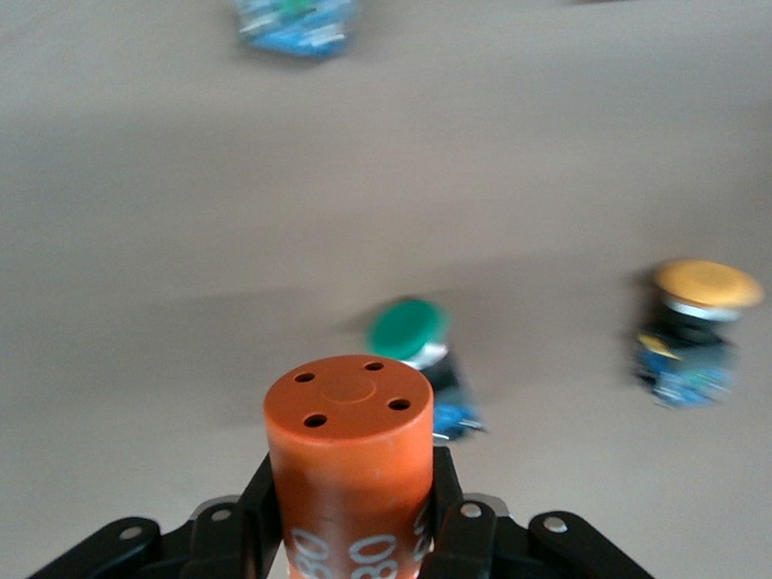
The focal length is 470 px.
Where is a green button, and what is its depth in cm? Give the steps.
Location: (411, 325)
Opposite edges: (370, 347), (443, 310)
Apparent size = √((443 − 370)² + (347 − 310)²) = 82 px
Real size ≈ 4.0 cm
Depth = focal length × real size / apparent size = 470 × 4.0 / 82 = 22.9 cm
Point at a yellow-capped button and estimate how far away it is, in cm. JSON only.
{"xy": [706, 284], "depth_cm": 23.3}
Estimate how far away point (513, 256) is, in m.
0.239
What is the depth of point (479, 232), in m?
0.231
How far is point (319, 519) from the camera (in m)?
0.114
